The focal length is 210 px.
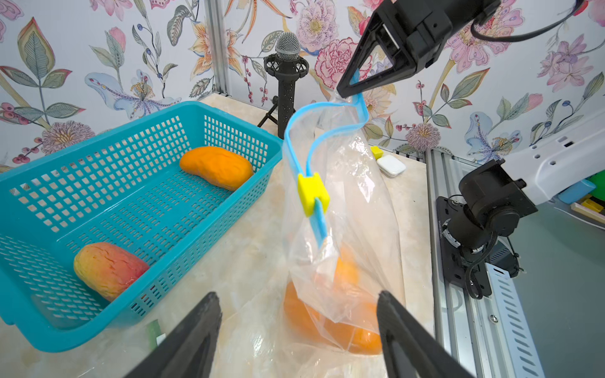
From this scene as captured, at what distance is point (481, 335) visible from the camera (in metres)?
0.304

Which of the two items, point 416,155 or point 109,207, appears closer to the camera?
point 109,207

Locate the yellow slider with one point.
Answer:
(313, 194)

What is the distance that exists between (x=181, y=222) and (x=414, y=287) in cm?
40.1

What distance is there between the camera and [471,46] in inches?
19.00

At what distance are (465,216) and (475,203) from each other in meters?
0.049

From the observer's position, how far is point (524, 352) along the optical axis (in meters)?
0.295

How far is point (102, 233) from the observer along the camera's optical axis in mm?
335

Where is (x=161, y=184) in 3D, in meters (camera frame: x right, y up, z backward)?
(-0.272, -0.001, -0.417)

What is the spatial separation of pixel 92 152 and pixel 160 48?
358mm

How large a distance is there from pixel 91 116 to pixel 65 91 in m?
0.059

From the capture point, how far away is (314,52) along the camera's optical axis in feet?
2.024

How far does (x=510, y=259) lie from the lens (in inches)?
15.77

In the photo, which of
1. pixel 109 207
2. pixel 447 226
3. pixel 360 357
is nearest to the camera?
pixel 360 357

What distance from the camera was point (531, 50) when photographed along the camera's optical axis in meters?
0.452

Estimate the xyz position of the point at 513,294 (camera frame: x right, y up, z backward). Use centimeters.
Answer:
(35.5, -17.2, -35.1)

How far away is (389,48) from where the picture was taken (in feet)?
0.692

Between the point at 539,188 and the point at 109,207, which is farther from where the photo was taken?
the point at 109,207
